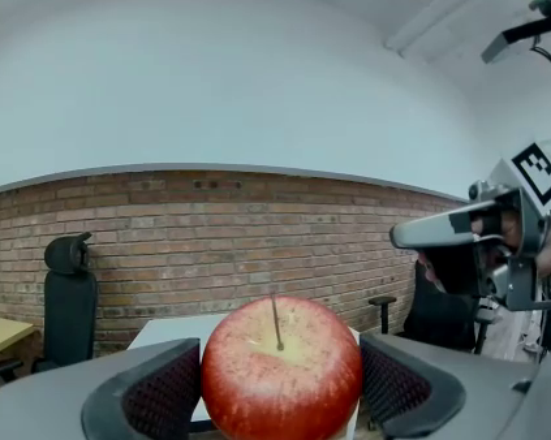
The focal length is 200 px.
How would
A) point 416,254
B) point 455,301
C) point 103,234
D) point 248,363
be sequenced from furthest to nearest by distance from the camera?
point 416,254 → point 455,301 → point 103,234 → point 248,363

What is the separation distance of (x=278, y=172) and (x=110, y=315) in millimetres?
1049

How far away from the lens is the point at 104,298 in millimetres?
691

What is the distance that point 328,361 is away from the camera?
5.9 cm

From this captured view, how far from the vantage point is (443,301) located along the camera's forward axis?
0.957 meters

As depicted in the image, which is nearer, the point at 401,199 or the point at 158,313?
the point at 158,313

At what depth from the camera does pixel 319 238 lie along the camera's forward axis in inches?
41.86

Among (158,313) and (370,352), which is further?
(158,313)

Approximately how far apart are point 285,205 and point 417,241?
2.862 feet

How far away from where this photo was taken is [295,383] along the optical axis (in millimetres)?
52

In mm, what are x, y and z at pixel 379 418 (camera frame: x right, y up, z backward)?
(41, -77, -48)

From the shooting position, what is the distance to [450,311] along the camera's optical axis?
89.0cm

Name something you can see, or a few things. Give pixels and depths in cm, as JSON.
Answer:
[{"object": "apple", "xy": [280, 375], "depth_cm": 5.4}]

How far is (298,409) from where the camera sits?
0.046 meters

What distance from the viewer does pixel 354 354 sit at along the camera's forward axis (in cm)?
6.4

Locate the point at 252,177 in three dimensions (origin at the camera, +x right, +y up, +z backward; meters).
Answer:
(-0.118, 0.214, -0.989)

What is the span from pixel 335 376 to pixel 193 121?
961 millimetres

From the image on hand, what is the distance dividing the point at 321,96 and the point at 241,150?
0.580 meters
